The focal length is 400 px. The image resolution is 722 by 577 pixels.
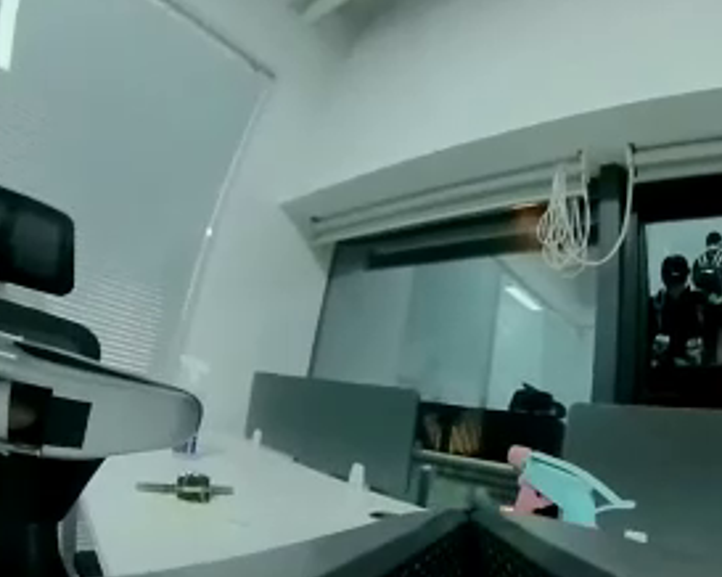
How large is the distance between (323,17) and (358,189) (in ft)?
3.94

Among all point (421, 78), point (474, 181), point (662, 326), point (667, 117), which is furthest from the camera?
point (421, 78)

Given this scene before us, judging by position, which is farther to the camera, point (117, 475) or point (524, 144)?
point (524, 144)

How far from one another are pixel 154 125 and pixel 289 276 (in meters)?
0.85

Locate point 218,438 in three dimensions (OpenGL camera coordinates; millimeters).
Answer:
(-500, -495, -1333)

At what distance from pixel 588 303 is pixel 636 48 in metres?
0.85

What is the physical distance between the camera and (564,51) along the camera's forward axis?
102.4cm

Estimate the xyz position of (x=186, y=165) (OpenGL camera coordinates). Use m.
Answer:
(-0.727, 0.499, -1.640)

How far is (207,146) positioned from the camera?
1693 mm

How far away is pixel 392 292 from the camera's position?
6.494 ft

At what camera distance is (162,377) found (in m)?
1.54

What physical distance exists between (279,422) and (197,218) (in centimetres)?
91.8

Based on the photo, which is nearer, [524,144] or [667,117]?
[667,117]

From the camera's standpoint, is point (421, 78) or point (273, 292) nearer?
point (421, 78)

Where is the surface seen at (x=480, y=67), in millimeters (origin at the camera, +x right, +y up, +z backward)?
(378, 779, -1261)

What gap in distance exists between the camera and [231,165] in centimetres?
176.2

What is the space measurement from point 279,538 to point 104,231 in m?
1.34

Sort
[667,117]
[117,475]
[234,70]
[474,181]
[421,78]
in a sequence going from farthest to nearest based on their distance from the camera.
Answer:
[234,70]
[421,78]
[474,181]
[667,117]
[117,475]

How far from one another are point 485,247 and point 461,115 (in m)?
0.62

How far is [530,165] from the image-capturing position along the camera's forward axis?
1.15 m

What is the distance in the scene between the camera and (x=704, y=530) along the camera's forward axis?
0.36 meters

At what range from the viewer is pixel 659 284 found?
1.02m

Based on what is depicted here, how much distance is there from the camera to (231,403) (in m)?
1.69
